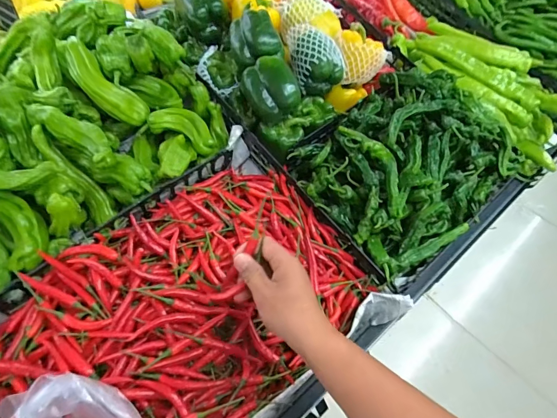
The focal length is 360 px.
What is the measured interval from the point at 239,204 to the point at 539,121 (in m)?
0.686

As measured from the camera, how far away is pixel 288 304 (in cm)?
36.8

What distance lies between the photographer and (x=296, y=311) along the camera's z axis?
0.366m

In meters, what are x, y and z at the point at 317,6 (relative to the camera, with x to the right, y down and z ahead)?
(0.079, -0.405, 0.722)

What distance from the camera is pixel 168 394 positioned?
1.361ft

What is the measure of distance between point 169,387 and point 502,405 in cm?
144.2

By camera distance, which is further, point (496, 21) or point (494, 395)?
point (494, 395)

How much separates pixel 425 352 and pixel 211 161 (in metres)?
1.258

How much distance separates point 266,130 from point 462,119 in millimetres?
359

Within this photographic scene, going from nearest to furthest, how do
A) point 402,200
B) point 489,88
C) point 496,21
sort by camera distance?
point 402,200 < point 489,88 < point 496,21

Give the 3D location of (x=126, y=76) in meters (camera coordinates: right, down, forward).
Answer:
(-0.253, -0.220, 0.599)

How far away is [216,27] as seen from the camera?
713 mm

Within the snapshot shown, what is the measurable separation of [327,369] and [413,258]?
0.904 feet

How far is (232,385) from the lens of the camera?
440mm

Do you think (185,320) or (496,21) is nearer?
(185,320)

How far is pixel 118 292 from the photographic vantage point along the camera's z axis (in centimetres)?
46.1

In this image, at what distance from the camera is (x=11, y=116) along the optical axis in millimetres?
536

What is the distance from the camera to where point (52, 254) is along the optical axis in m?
0.478

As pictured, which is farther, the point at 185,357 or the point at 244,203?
the point at 244,203

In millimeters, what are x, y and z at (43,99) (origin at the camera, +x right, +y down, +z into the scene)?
(-348, -163, 535)

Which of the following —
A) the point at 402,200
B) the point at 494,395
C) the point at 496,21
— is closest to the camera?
the point at 402,200

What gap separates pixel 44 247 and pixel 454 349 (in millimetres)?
1467

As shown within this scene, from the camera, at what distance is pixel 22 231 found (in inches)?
18.38
